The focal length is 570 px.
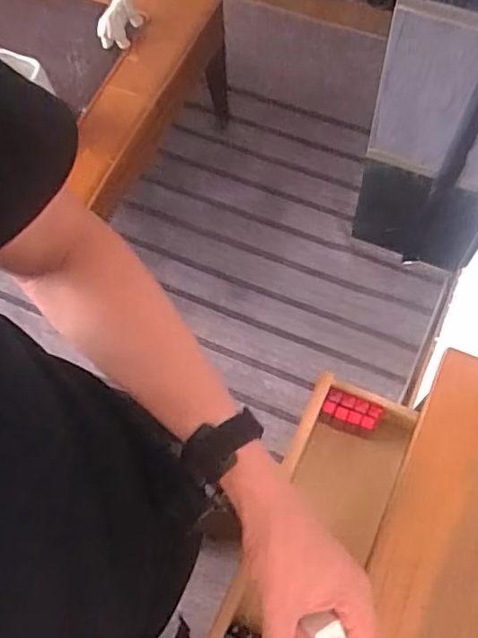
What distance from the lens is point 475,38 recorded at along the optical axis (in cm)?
99.9

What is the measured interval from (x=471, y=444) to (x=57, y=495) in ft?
1.500

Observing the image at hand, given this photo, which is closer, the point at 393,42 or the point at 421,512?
the point at 421,512

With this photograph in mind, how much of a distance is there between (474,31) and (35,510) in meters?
1.012

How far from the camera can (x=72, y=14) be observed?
1.456 metres

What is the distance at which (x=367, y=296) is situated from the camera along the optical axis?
167.1 cm

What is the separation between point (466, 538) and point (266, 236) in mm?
1291

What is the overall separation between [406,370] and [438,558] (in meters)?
0.979

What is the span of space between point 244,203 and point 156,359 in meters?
1.462

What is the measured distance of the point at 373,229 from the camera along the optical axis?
1690 millimetres

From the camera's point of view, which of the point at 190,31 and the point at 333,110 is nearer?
the point at 190,31

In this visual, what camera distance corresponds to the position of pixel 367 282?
5.530 feet

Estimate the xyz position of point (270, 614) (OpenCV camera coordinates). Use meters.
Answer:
(0.021, 0.190, 0.359)

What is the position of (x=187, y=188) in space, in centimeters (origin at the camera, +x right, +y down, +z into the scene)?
(-16.0, -40.7, 182.5)

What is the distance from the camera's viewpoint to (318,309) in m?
1.673

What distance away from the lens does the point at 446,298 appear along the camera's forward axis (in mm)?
1630

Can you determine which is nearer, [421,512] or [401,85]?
[421,512]

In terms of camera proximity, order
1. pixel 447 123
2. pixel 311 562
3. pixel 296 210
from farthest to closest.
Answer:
pixel 296 210 > pixel 447 123 > pixel 311 562

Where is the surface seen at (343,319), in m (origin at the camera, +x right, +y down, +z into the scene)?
(0.304, 0.002, 1.657)

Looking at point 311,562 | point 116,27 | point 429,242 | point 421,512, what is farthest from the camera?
point 429,242

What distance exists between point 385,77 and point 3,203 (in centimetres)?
103.3

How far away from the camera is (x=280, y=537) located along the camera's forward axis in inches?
14.72

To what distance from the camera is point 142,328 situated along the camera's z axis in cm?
42.2
